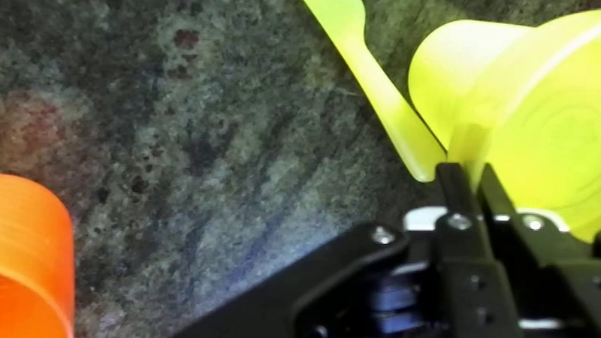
The point at (167, 13) vs the point at (491, 217): is the first one farther from the camera?
=> yep
The point at (152, 274) or the point at (583, 95), which one's closer?
=> Out of the point at (583, 95) and the point at (152, 274), closest to the camera is the point at (583, 95).
farther from camera: the point at (232, 53) or the point at (304, 285)?
=> Of the pair the point at (232, 53) and the point at (304, 285), the one farther out is the point at (232, 53).
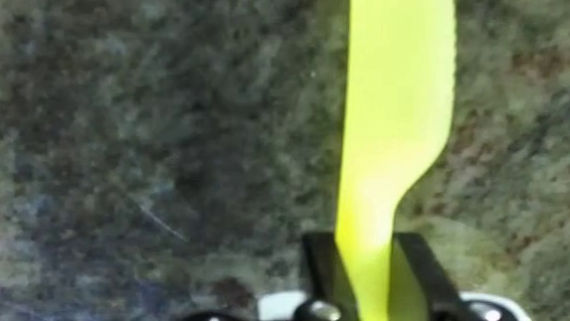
The yellow knife near (400, 17) vs the point at (527, 178): is the first one farther from the camera?
=> nope
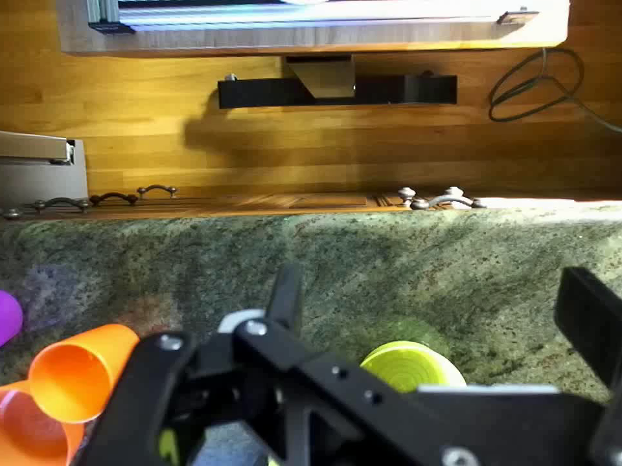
The yellow bowl near (403, 364) vs the point at (140, 369): is the first one farther from the camera?
=> yep
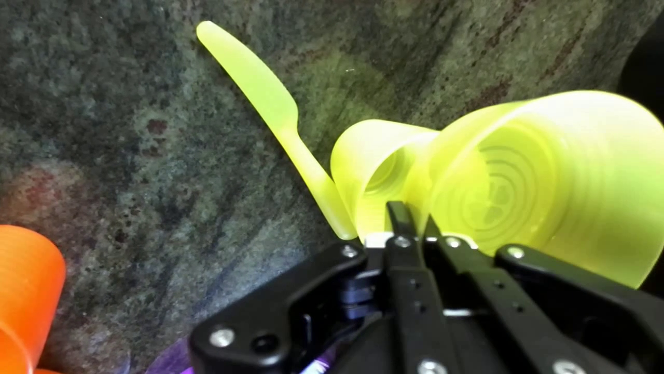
The yellow bowl near (586, 171) vs the yellow knife near (282, 122): is the first one farther from the camera?
=> nope
